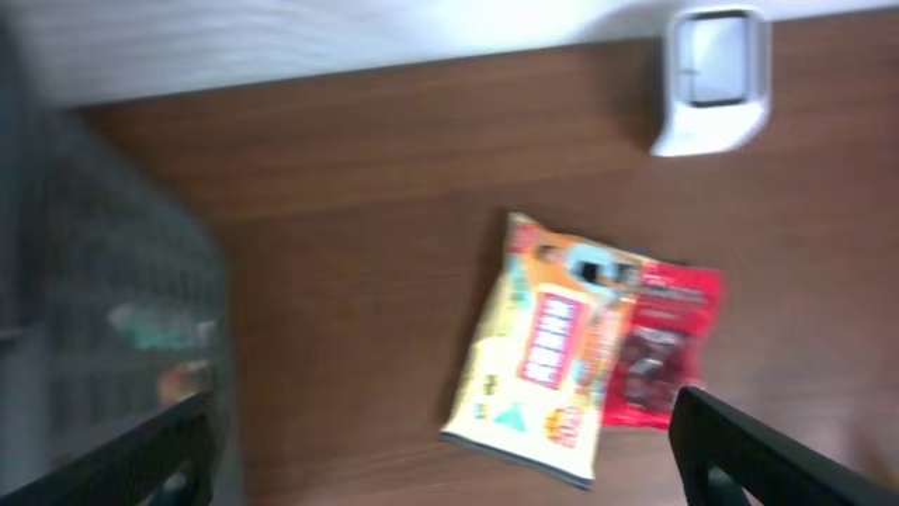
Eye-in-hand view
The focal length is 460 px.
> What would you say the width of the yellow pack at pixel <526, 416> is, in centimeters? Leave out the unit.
13
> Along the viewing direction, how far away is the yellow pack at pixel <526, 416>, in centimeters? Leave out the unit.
41
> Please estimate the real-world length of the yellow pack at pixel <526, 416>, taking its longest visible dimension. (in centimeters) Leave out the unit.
21
